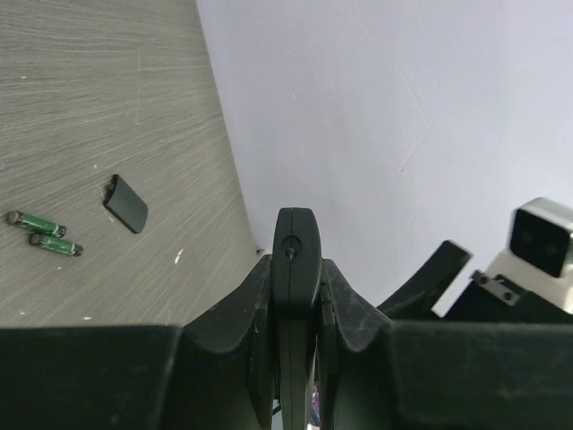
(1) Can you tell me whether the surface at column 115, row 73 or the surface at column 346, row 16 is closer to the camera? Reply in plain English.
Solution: Pretty sure it's the surface at column 115, row 73.
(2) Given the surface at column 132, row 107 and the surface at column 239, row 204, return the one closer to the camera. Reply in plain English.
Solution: Going with the surface at column 132, row 107.
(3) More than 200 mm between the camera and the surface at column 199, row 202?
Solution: yes
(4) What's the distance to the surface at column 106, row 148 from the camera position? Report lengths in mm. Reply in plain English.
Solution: Close to 387 mm.
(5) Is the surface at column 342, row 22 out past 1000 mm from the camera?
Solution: no
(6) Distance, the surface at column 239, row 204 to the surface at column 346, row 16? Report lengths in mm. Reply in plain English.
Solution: Around 379 mm.
